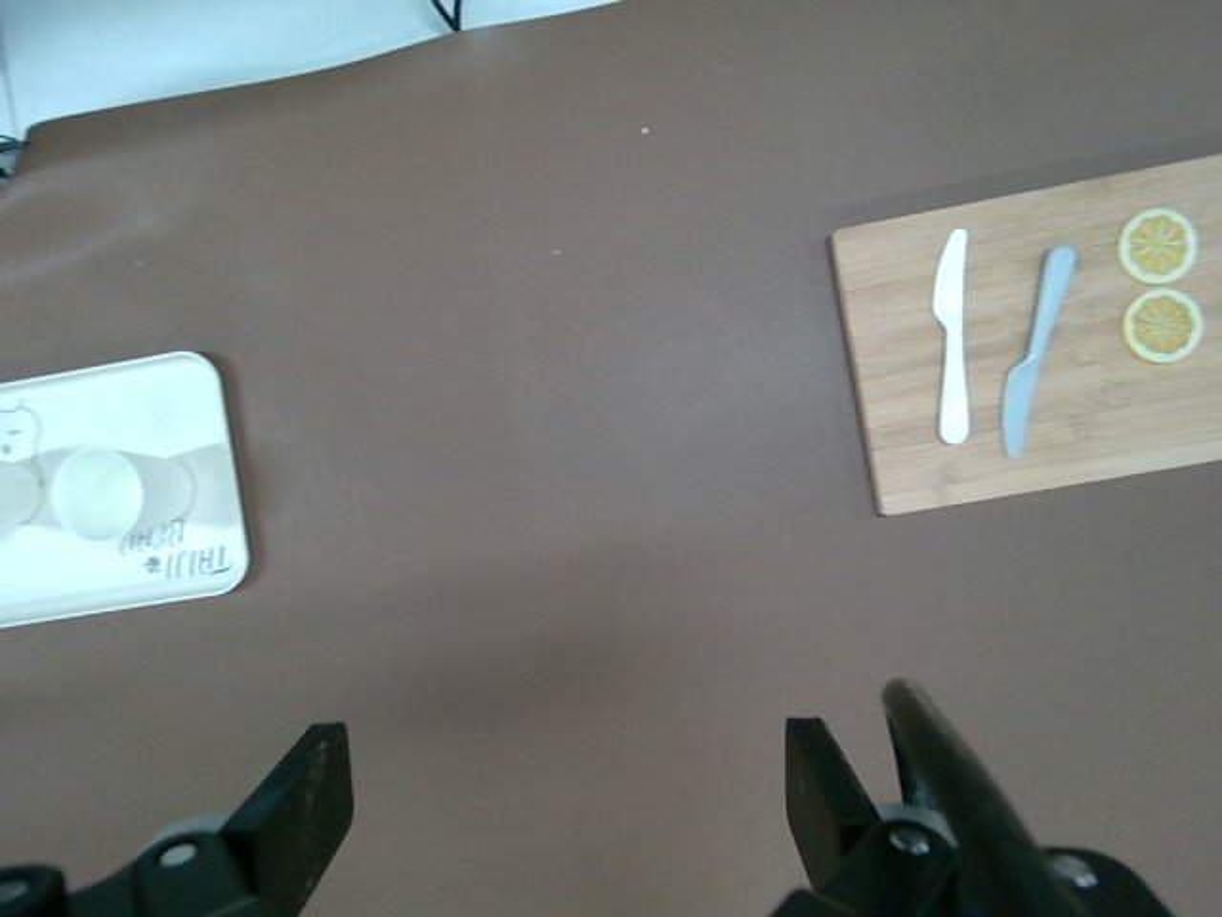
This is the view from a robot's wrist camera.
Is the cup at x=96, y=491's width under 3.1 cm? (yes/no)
No
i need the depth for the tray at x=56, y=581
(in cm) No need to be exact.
67 cm
